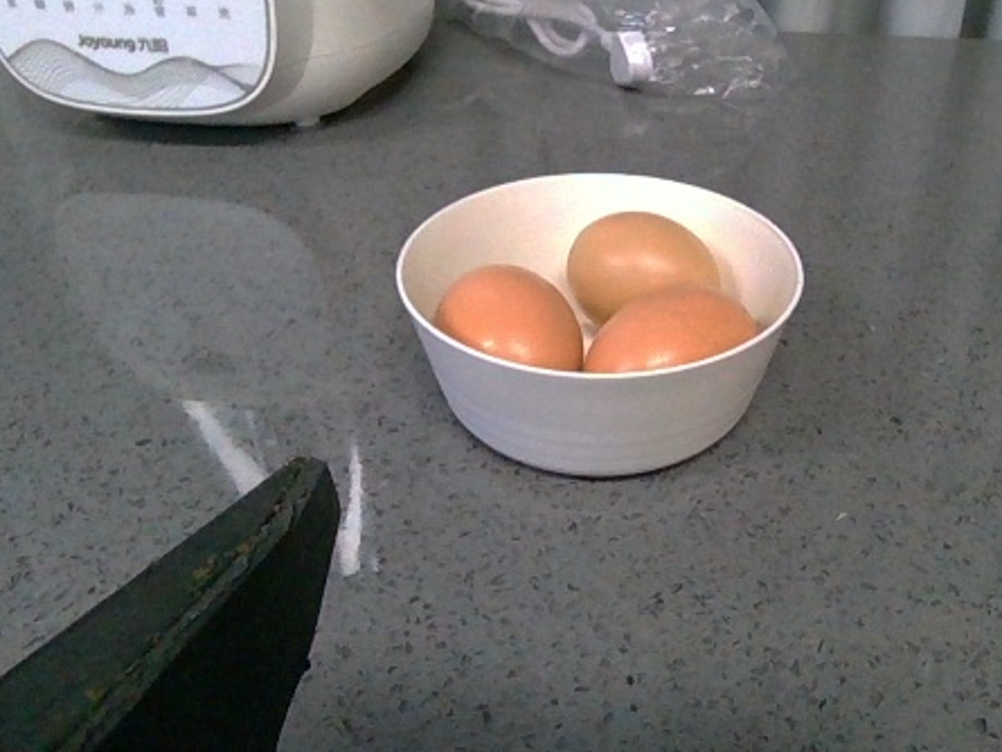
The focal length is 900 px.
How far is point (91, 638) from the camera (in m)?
0.070
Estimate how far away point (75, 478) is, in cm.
25.0
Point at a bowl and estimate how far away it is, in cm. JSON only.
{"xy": [568, 422], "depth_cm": 23.3}
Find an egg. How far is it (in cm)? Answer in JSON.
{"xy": [503, 309], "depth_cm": 25.4}
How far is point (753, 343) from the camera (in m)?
0.233
